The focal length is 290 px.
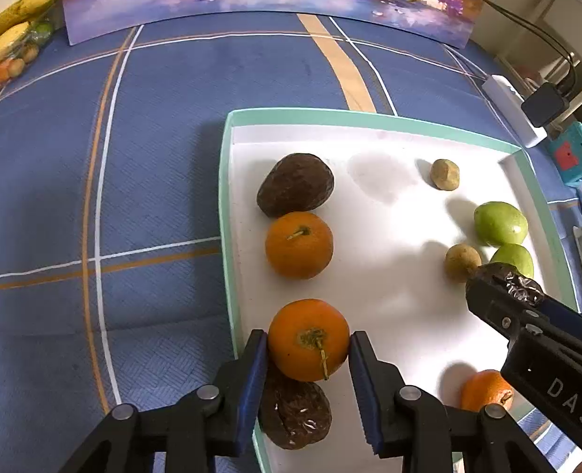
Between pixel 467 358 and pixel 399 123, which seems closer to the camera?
pixel 467 358

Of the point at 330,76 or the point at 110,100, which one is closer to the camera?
the point at 110,100

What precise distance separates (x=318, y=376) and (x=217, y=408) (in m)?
0.048

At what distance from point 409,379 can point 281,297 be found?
92 millimetres

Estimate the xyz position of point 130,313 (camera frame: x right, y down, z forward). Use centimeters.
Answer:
(-8.9, 4.1, 13.8)

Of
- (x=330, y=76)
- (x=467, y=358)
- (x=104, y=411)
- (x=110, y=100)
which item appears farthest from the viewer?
(x=330, y=76)

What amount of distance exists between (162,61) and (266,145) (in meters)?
0.145

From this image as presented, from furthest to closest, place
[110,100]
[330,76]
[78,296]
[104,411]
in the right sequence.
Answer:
[330,76] > [110,100] > [78,296] > [104,411]

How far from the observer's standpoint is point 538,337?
65 mm

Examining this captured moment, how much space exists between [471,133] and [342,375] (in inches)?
8.74

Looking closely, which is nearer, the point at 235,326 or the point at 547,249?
the point at 235,326

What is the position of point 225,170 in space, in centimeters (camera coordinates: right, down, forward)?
(-3.6, -3.6, 15.3)

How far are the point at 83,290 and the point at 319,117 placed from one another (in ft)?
0.601

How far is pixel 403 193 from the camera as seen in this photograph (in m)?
0.197

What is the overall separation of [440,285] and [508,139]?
25.1cm

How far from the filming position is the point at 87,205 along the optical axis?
0.507 feet

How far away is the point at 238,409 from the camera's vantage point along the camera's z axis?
6.8cm

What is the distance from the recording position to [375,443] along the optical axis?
0.059m

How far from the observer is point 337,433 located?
0.426 feet

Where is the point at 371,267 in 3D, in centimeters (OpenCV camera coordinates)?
(4.9, 1.9, 17.0)

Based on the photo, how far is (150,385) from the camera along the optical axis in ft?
0.411

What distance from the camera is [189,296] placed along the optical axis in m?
0.147

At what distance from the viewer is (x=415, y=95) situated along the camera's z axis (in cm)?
24.9
